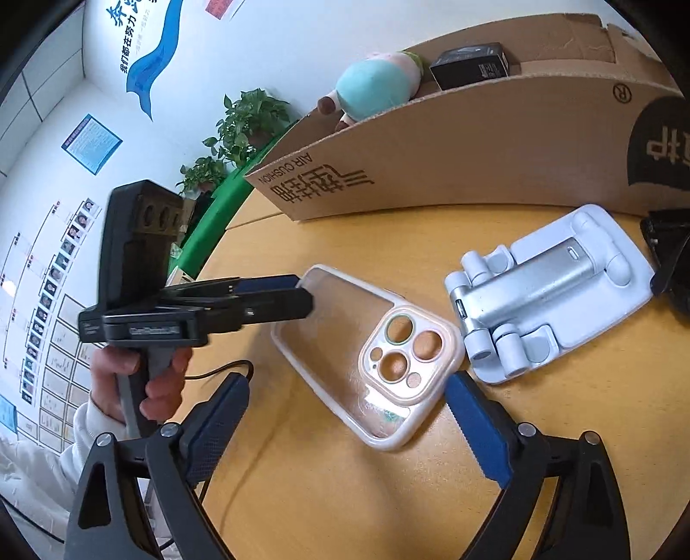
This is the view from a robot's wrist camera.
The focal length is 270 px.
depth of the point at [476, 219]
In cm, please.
14.8cm from the camera.

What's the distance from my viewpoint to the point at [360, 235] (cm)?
Looks like 21.7cm.

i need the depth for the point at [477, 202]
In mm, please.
144mm.

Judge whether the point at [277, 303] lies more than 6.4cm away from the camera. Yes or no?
Yes

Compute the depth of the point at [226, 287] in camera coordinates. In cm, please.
19.3cm from the camera.

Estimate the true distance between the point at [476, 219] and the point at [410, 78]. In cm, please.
That's roughly 27.7cm.

